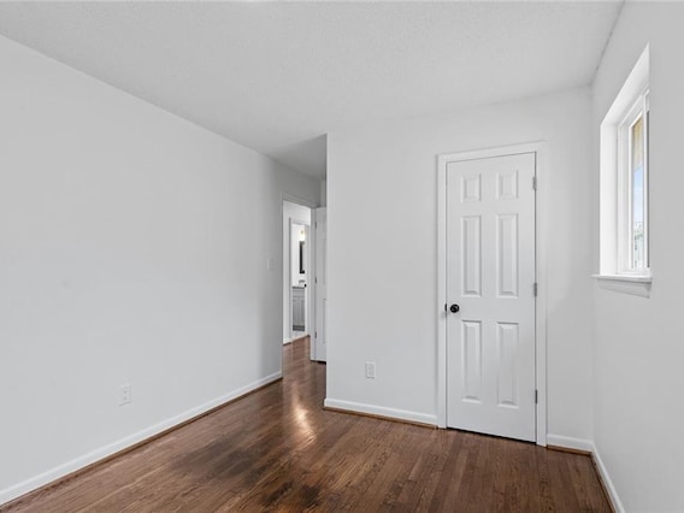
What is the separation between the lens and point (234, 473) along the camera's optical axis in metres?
2.42

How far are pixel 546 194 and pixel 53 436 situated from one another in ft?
11.0

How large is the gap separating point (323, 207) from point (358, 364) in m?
2.48

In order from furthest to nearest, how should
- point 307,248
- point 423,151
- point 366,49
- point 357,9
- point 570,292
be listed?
point 307,248 → point 423,151 → point 570,292 → point 366,49 → point 357,9

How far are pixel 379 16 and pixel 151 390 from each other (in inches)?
111

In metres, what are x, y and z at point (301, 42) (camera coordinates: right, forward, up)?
(-0.21, 2.18, 1.13)

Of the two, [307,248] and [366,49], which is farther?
[307,248]

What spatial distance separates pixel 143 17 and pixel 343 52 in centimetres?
100

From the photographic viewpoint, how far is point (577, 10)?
1.90m

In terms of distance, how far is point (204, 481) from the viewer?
234 centimetres

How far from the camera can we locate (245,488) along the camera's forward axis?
2.26 metres

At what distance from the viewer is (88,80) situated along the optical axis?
2.55 meters

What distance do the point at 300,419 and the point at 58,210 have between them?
2.21 m

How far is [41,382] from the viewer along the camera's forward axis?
89.5 inches

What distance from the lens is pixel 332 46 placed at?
2.21 metres

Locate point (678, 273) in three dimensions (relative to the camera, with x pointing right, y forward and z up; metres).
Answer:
(1.02, 1.24, -0.05)

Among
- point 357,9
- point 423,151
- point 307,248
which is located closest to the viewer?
point 357,9

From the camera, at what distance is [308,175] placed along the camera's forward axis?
5.18m

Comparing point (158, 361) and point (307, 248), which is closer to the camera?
point (158, 361)

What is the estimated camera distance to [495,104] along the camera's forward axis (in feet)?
9.68

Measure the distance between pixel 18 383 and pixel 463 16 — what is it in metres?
2.91

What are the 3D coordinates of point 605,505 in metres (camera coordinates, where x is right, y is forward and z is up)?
(1.33, 2.06, -1.25)

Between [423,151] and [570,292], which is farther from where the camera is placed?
[423,151]
